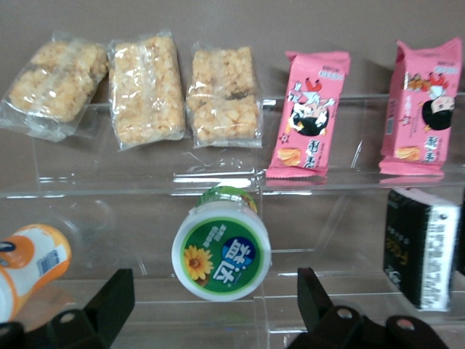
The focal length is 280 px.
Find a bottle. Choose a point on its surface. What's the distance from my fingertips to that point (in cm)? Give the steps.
Where the fingertips would meet: pixel (218, 271), depth ≈ 15.5 cm
Bottle: pixel (221, 250), depth ≈ 15.3 cm
Ahead = object depth - fingertip depth = 15.3 - 15.5 = -0.2 cm
Right of the fingertips ≈ 0.2 cm
Down from the fingertips ≈ -1.2 cm
Distance = sqrt(ahead^2 + right^2 + down^2) = sqrt((-0.2)^2 + 0.2^2 + (-1.2)^2) = 1.2 cm
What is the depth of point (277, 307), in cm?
33.7
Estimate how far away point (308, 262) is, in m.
0.331
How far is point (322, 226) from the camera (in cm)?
32.6
